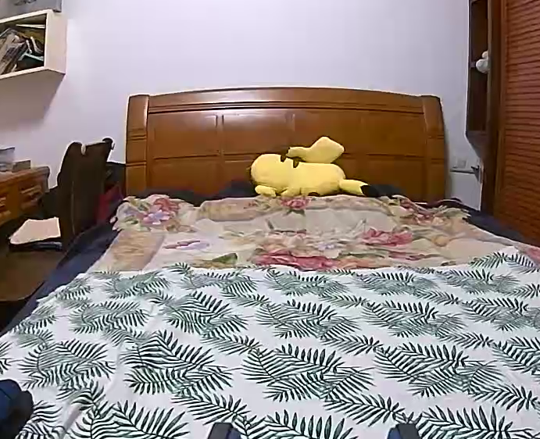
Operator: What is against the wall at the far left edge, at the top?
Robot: A shelf with books
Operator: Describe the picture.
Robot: A bedroom with a wooden-headboard bed covered in leaf-print and floral fabrics, with a yellow plush toy near the headboard and a desk and chair on the left.
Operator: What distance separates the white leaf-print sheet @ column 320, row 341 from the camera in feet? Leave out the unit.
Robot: 2.6
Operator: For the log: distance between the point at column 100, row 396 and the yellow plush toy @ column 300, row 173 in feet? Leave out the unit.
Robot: 4.8
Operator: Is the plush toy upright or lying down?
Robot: Lying down
